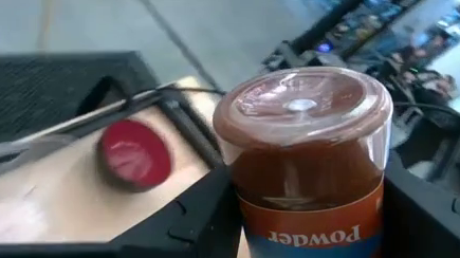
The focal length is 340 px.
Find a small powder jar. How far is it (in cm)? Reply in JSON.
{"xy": [305, 172], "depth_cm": 7.3}
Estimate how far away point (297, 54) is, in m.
1.077
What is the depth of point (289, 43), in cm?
109.3
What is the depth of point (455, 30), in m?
4.260
